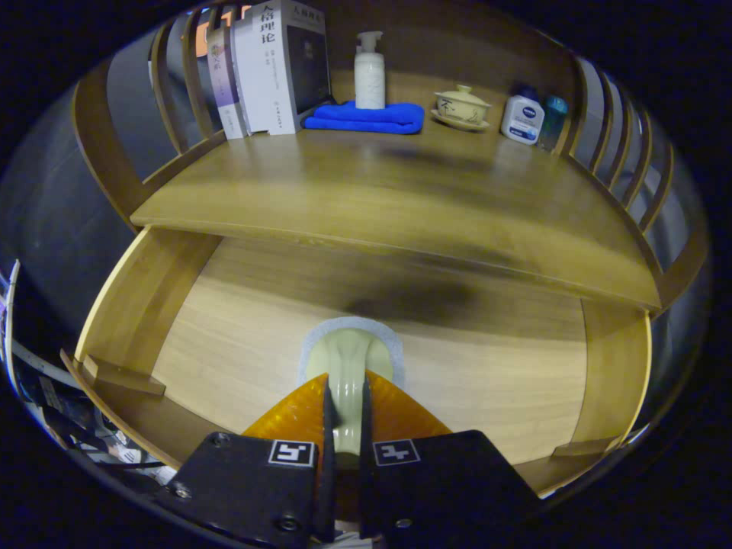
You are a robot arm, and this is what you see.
Depth of the spot at (x=463, y=155) from the viewer? Round it. Spell it out. -> Twenty centimetres.
Work out how much farther the spot at (x=211, y=258) lies from the camera than the spot at (x=316, y=211) does. Round it. Spell it out. -> Twelve centimetres.
Please report the distance between the lens and the spot at (x=413, y=134). Round it. Spell it out. -> Twenty-three centimetres.
The spot at (x=316, y=211) from the spot at (x=211, y=258), distance? Round it. Spell it out. -> Twenty centimetres.
Give me the depth of the spot at (x=171, y=345). Round it. Spell it out. -> Nineteen centimetres.
Camera-to-spot at (x=447, y=364) range? Round it. Spell it out. -> Nineteen centimetres.
